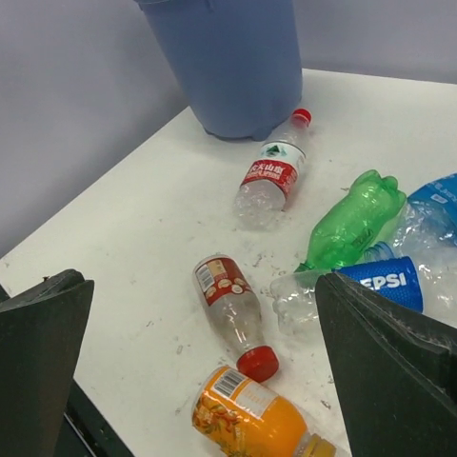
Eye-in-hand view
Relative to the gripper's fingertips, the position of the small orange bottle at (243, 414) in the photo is lower.
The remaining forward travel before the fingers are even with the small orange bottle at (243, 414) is 1.8 cm.
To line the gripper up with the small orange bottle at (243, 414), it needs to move 3.0 cm right.
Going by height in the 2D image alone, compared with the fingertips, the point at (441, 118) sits higher.
